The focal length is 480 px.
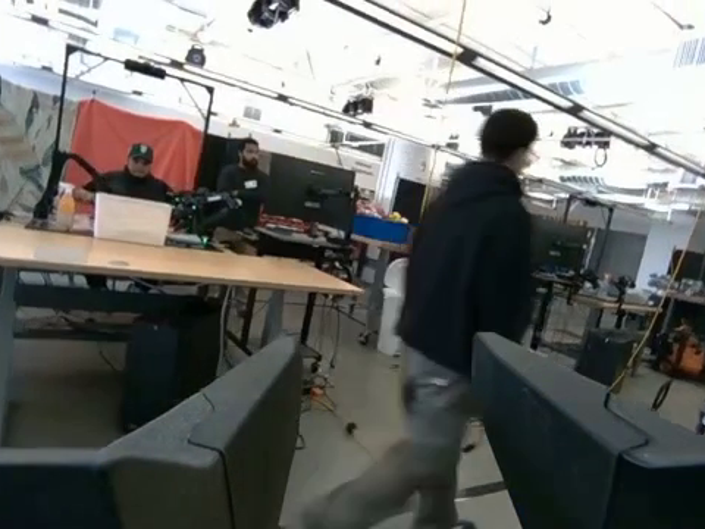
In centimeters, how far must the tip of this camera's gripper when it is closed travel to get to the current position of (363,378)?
373.3

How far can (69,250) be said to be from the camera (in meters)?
1.995

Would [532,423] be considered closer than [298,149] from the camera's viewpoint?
Yes

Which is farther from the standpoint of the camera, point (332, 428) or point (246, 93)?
point (246, 93)

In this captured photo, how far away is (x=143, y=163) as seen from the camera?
2.799 meters

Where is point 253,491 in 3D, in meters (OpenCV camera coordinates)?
(-0.015, 0.034, 0.070)

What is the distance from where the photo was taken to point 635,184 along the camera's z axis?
203.85 inches

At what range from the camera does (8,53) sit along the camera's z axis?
13.838 ft

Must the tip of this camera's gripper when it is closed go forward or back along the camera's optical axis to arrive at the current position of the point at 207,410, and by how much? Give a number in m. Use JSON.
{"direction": "back", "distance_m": 0.041}

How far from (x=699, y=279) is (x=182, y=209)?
512.5cm

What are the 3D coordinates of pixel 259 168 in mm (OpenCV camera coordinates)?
(-699, -719, 3562)

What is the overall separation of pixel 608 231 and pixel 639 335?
1211 mm

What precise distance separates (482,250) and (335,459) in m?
1.655

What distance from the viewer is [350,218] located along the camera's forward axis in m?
3.504

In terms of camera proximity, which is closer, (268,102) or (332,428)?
(332,428)

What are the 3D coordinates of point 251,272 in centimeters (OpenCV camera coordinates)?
(-50.1, 4.1, 236.3)

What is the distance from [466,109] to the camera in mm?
5497

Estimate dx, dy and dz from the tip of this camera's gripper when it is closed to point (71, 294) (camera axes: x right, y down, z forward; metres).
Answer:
(-1.368, 0.125, 2.157)

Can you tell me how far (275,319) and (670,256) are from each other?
4577mm

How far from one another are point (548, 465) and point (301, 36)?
5.840 m

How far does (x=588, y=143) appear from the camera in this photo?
533.7 cm

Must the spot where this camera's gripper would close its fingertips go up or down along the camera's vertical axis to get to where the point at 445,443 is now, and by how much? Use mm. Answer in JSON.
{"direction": "down", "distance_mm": 495}

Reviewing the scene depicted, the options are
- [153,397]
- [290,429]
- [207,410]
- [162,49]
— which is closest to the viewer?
[207,410]

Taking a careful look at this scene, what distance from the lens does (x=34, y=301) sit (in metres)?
2.154

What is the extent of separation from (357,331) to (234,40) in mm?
3378

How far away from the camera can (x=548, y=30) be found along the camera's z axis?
4258 mm

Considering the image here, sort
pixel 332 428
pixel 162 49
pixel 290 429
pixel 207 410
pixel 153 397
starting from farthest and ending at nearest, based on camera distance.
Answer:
pixel 162 49
pixel 332 428
pixel 153 397
pixel 290 429
pixel 207 410
